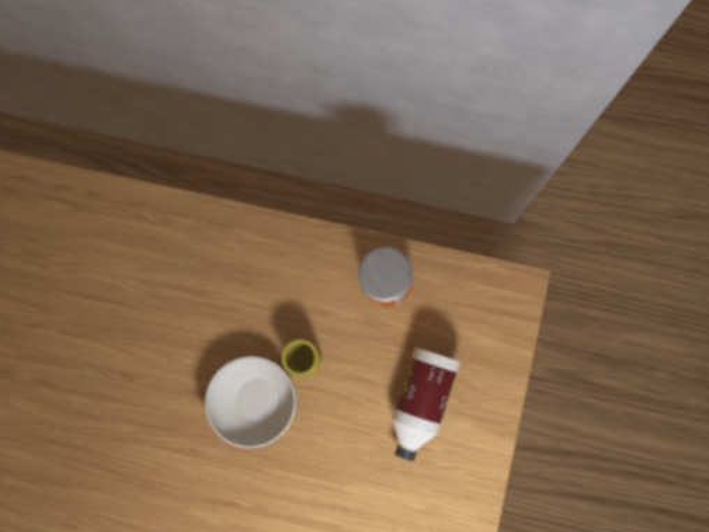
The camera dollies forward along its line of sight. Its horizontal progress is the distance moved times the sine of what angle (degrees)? 10
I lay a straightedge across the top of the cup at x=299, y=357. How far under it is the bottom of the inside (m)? 0.051
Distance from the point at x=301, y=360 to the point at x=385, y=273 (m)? 0.202
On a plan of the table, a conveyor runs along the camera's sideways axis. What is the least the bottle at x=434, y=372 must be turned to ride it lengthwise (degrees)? 71
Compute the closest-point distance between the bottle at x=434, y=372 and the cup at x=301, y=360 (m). 0.124
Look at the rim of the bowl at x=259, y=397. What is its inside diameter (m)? 0.125
